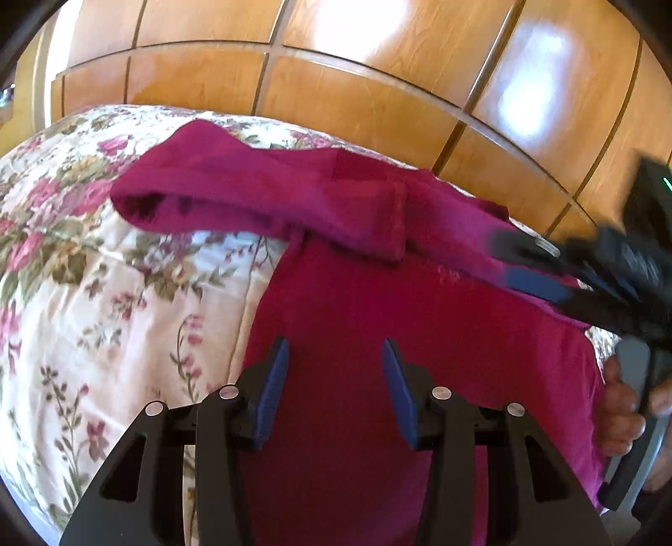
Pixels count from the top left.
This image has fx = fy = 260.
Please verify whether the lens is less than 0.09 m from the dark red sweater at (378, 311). No
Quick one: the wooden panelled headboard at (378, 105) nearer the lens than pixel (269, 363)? No
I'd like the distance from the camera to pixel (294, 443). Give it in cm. 9.8 cm
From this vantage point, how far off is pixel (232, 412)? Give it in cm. 6.8 cm
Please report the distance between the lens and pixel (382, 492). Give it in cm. 9.0 cm
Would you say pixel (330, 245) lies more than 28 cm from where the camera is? No
